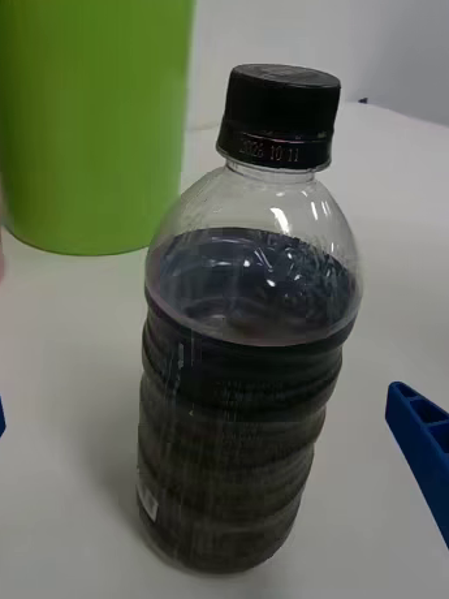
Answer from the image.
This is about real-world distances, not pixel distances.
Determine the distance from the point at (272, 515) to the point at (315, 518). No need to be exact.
5 cm.
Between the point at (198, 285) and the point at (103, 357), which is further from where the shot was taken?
The point at (103, 357).
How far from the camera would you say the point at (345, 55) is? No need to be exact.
82 cm.
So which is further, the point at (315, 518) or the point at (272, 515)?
The point at (315, 518).
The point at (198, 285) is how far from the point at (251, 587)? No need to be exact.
13 cm.
